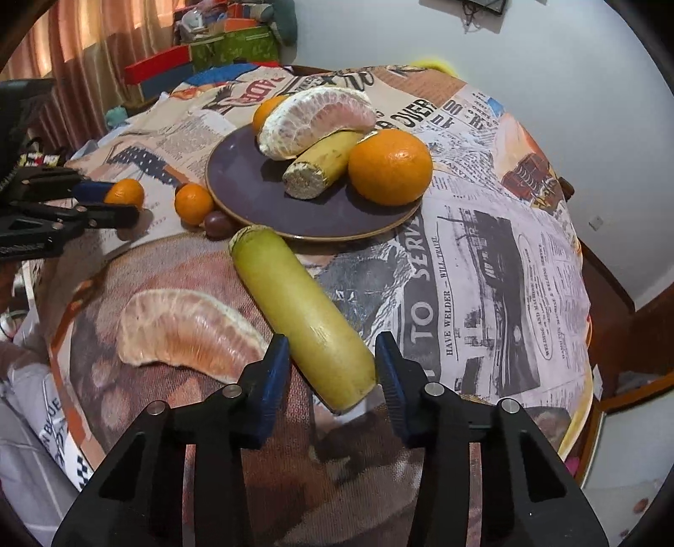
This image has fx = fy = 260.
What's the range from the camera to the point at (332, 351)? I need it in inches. about 4.6 in
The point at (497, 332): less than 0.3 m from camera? yes
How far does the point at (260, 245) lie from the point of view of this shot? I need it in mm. about 141 mm
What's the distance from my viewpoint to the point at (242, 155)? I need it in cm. about 22.0 cm
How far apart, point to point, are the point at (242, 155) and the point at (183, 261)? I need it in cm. about 12.4 cm
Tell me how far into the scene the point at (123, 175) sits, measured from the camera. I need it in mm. about 194 mm
